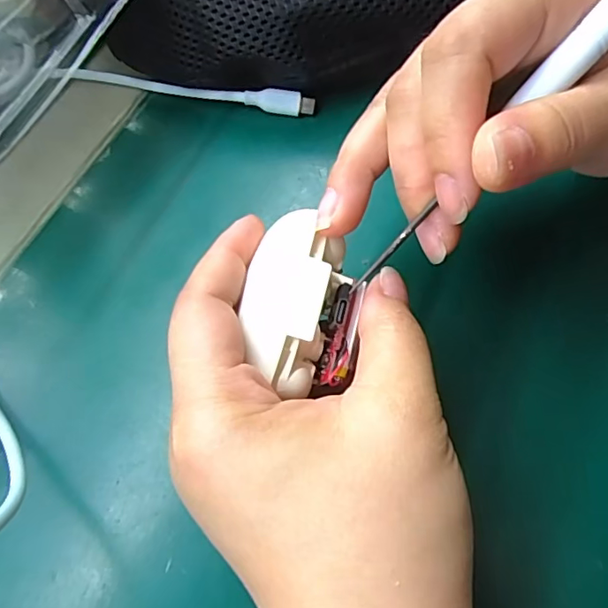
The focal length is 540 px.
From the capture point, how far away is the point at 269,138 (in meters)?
0.27

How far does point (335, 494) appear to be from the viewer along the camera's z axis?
122mm

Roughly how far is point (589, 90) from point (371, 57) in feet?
0.43

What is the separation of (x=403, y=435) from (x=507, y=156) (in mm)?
72

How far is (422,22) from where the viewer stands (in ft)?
0.79

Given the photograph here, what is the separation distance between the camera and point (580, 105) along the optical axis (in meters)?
0.14

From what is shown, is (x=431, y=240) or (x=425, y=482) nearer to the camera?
(x=425, y=482)

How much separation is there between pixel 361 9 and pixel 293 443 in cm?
19.3

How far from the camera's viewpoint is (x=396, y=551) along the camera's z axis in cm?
11.9

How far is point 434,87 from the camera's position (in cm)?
14.2

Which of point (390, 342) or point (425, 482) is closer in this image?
point (425, 482)

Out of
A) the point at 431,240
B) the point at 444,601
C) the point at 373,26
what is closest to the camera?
the point at 444,601

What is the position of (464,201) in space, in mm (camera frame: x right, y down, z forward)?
(44, -28, 147)

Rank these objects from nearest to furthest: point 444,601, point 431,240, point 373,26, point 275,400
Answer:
1. point 444,601
2. point 275,400
3. point 431,240
4. point 373,26

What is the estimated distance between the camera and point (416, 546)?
0.12 m

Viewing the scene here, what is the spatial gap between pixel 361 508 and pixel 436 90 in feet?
0.35

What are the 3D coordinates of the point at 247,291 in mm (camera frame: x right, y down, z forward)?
(-17, -4, 164)

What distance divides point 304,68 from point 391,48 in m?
0.04

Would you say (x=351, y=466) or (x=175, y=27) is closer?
(x=351, y=466)

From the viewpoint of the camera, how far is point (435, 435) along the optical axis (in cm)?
13.3

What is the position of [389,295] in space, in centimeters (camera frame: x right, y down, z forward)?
(2.7, -0.3, 16.9)

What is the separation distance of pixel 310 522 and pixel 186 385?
0.150 feet

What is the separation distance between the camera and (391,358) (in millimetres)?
147
